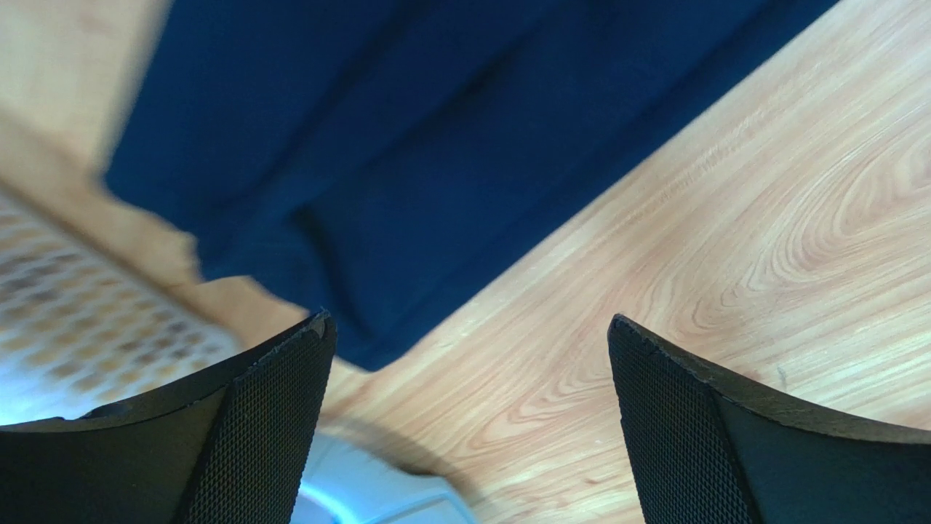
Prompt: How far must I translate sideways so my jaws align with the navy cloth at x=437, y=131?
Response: Best guess: 0.6 in left.

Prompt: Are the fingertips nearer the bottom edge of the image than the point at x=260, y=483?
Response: No.

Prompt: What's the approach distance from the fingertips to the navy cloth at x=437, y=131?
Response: 3.4 in ahead.

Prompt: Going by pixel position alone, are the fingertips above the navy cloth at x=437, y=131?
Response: No.

